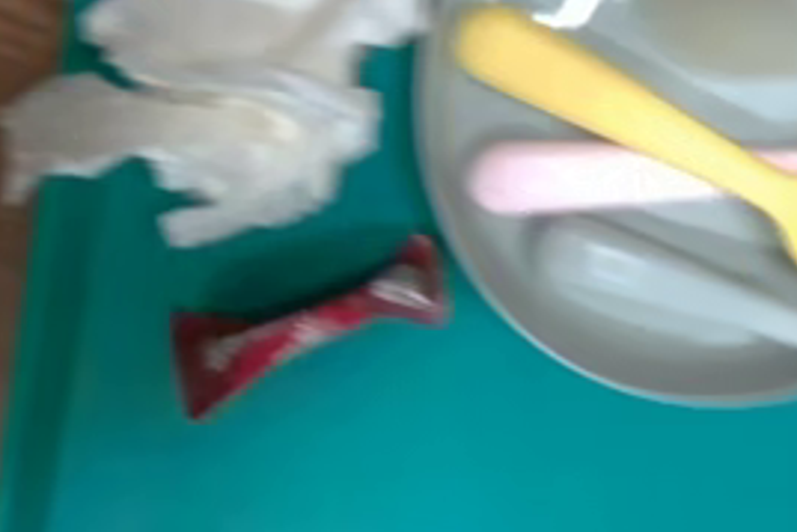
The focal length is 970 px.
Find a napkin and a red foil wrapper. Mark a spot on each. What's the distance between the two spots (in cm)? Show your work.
Napkin: pixel (236, 28), depth ≈ 23.4 cm
Red foil wrapper: pixel (230, 349), depth ≈ 28.1 cm
Difference across the image ≈ 8.3 cm
Depth difference = 28.1 − 23.4 = 4.7 cm
Straight-line distance = √(difference across the image² + depth difference²) = √(8.3² + 4.7²) = 9.5 cm
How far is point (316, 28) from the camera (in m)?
0.237
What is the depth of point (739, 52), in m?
0.253
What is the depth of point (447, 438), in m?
0.314
